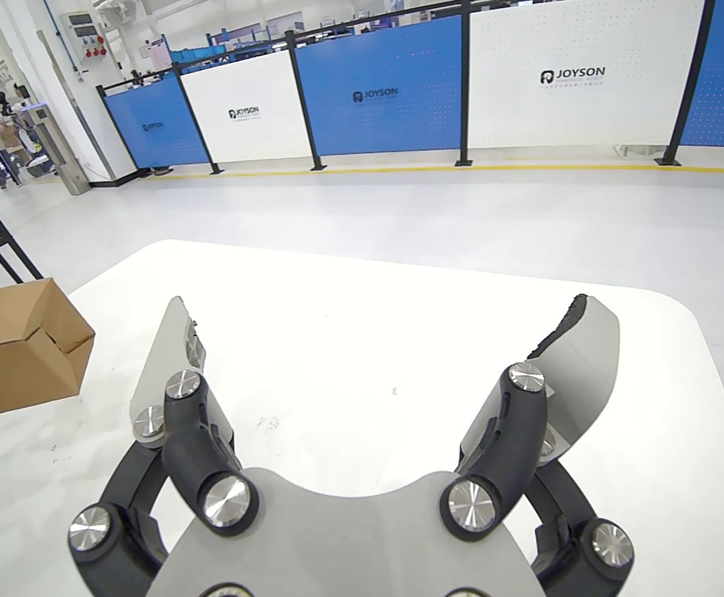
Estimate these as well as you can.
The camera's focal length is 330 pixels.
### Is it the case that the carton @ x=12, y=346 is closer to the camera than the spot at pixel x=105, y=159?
Yes

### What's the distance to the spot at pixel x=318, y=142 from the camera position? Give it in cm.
~306.8cm

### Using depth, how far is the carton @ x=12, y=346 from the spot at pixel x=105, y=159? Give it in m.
~4.794m

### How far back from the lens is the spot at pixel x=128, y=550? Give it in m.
~0.066m

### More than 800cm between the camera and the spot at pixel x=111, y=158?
No

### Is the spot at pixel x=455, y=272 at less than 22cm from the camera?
No

